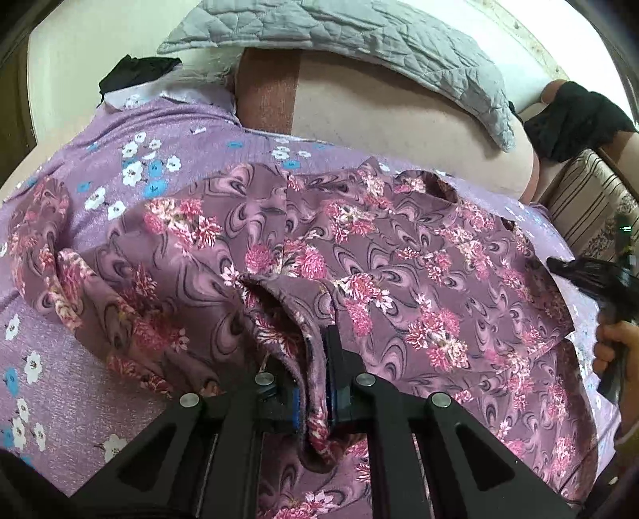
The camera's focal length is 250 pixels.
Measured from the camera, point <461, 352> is 6.2in away.
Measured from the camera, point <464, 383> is 5.4in away.
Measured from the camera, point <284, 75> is 11.7in away.
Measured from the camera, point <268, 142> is 12.6in away.
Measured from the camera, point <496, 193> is 17.8in away.
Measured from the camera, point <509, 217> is 14.5in away.
